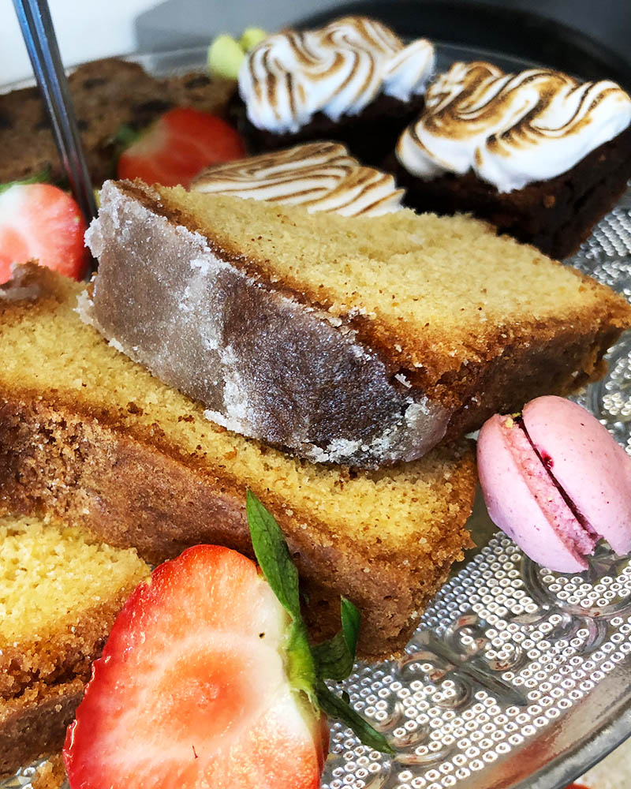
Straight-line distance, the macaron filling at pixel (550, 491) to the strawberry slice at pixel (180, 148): 15 cm.
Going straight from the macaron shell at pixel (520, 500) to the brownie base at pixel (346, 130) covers 13 cm.
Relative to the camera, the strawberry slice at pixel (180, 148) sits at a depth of 33 cm.
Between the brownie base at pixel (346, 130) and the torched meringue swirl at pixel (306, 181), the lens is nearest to the torched meringue swirl.
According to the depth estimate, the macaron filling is 23 cm from the camera.
